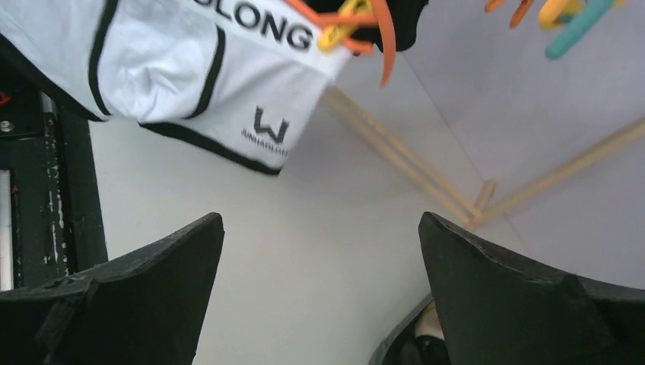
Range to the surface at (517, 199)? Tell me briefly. About 53.2cm.
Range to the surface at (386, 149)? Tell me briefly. About 64.9cm.
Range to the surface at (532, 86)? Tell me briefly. About 59.8cm.
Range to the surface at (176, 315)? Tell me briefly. About 10.1cm.
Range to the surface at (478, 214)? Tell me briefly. About 60.9cm.
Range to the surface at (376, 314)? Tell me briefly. About 47.7cm.
